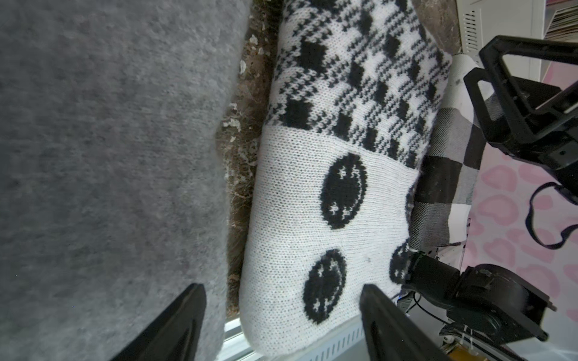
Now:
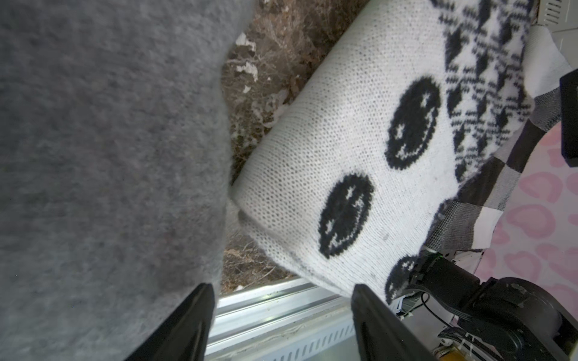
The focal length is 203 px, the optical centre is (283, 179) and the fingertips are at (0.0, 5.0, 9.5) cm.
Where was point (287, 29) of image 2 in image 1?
[260, 89]
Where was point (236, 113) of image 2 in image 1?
[226, 159]
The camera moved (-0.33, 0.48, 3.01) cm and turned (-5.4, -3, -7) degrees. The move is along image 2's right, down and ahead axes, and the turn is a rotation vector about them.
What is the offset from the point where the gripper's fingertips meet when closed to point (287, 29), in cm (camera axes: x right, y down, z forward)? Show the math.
In image 1: (260, 89)
Lens distortion: small
Corrected for the turn = (260, 89) rotated by (5.4, 3, 7) degrees = (283, 64)
Parallax in y = 64 - 29 = 35 px
Pixels from centre = 64 - 179 = -115 px
Depth = (focal length * move down - pixels from centre * move ahead) / parallax = (203 * 0.48 - (-115) * 3.01) / 35 = (97.44 - (-346.15)) / 35 = 443.59 / 35 = 12.7 cm
Right of the camera: about 0.3 cm
Down from the camera: about -8.9 cm
From the fingertips = (right, down, depth) - fingertips = (0.3, -8.9, 12.7) - (0.0, 5.0, 9.5) = (0.3, -13.9, 3.2) cm
Between the fingers? no
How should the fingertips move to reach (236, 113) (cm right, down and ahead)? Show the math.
In image 1: (226, 159)
Lens distortion: small, but non-square pixels can throw off triangulation
Depth: about 13.5 cm
Right of the camera: about -3.1 cm
Down from the camera: about -4.1 cm
From the fingertips = (right, down, depth) - fingertips = (-3.1, -4.1, 13.5) - (0.0, 5.0, 9.5) = (-3.1, -9.1, 4.0) cm
Between the fingers? no
